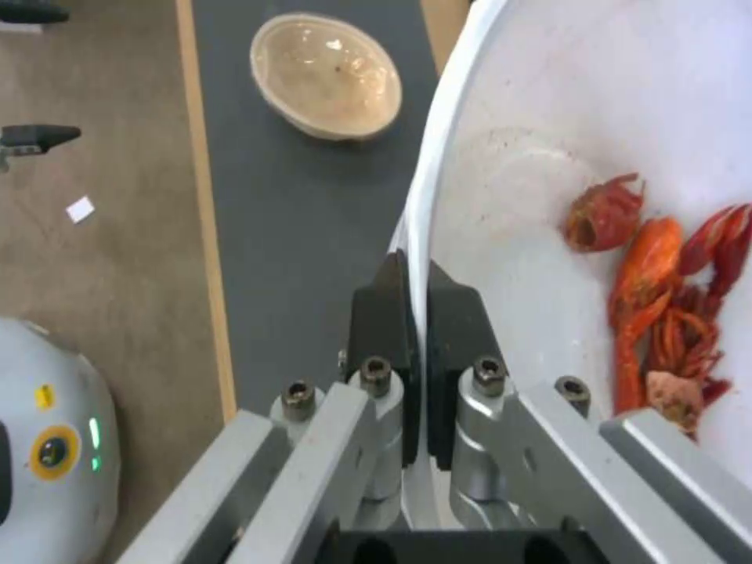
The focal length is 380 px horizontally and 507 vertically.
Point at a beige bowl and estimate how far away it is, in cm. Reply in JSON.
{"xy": [322, 73], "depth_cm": 58.5}
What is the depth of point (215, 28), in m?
0.579
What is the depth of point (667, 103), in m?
0.193
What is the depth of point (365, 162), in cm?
60.2
